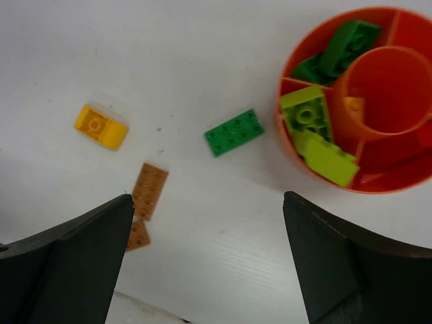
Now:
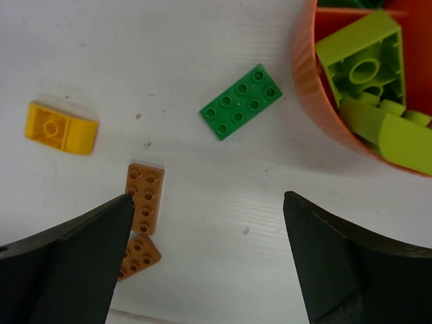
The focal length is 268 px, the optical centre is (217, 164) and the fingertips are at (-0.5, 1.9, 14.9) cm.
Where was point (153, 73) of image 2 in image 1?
[176, 101]
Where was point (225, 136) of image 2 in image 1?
[219, 154]
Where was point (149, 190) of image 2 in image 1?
[154, 184]
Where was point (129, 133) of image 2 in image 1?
[149, 140]
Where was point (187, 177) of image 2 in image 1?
[185, 181]
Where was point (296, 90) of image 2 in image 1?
[274, 130]
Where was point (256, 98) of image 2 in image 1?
[245, 131]
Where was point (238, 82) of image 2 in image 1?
[235, 118]
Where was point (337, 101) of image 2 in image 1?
[290, 132]
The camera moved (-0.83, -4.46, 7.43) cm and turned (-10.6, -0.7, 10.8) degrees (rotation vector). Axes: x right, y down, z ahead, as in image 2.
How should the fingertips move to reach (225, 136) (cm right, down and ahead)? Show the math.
Same point in image 1: (219, 154)
Lens distortion: small
With the camera's turn undone = (219, 154) rotated by (10.6, 0.7, -10.8) degrees = (216, 103)
Shift in y = 103 - 136 = -33 px
Pixels from centre = 103 - 164 = -61 px
Depth = (focal length · move down - pixels from centre · move ahead) / shift = (268 · (-4.46) - (-61) · 7.43) / (-33) = (-1195.28 - (-453.23)) / (-33) = -742.05 / (-33) = 22.5 cm
Right of the camera = (x - centre x) · depth / focal length = (225 - 217) · 22.5 / 268 = 0.7 cm
Down from the camera = (y - centre y) · depth / focal length = (136 - 164) · 22.5 / 268 = -2.4 cm
Offset = (right, down, depth) - fingertips = (0.7, -2.4, 22.5) - (-0.5, 1.9, 14.9) = (1.2, -4.3, 7.6) cm
Would closing now pinch that exact spot? no
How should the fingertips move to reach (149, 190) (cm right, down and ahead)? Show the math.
Same point in image 1: (154, 184)
Lens distortion: small
With the camera's turn undone = (154, 184) rotated by (10.6, 0.7, -10.8) degrees = (158, 146)
Shift in y = 146 - 190 = -44 px
Pixels from centre = 146 - 164 = -18 px
Depth = (focal length · move down - pixels from centre · move ahead) / shift = (268 · (-4.46) - (-18) · 7.43) / (-44) = (-1195.28 - (-133.74)) / (-44) = -1061.54 / (-44) = 24.1 cm
Right of the camera = (x - centre x) · depth / focal length = (149 - 217) · 24.1 / 268 = -6.1 cm
Down from the camera = (y - centre y) · depth / focal length = (190 - 164) · 24.1 / 268 = 2.3 cm
Offset = (right, down, depth) - fingertips = (-6.1, 2.3, 24.1) - (-0.5, 1.9, 14.9) = (-5.6, 0.4, 9.2) cm
Would closing now pinch that exact spot? no
